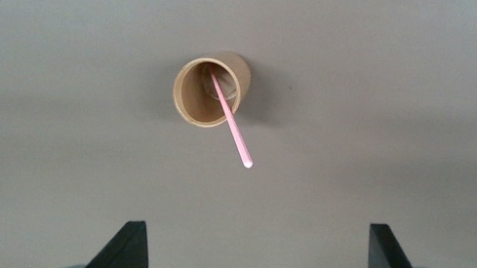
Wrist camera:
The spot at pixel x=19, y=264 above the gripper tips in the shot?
No.

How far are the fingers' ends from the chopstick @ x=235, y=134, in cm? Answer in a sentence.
The chopstick @ x=235, y=134 is located 25.2cm from the end effector's fingertips.

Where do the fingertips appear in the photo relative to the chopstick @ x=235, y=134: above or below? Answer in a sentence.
In the photo, the fingertips are below the chopstick @ x=235, y=134.

